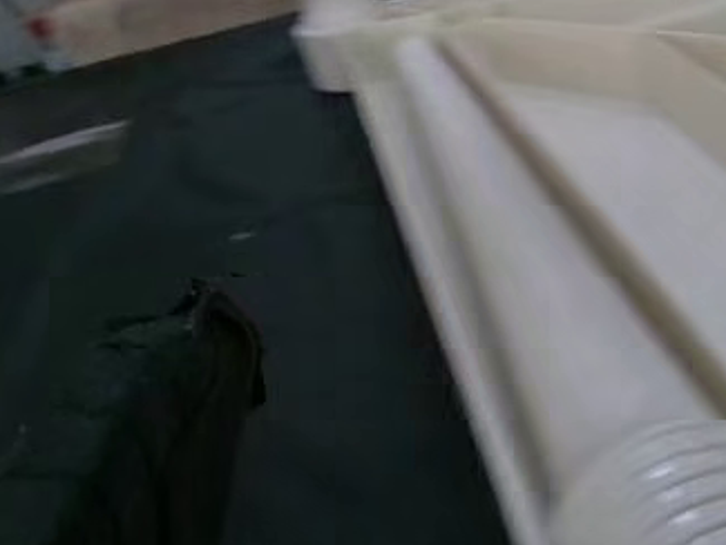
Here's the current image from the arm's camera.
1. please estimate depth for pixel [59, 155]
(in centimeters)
54.7
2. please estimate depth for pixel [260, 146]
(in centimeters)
48.2
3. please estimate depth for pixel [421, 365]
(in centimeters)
28.2
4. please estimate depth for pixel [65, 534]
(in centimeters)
6.4
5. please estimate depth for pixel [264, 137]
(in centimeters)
48.9
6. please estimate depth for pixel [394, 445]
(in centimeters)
25.5
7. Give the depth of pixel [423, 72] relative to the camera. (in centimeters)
41.8
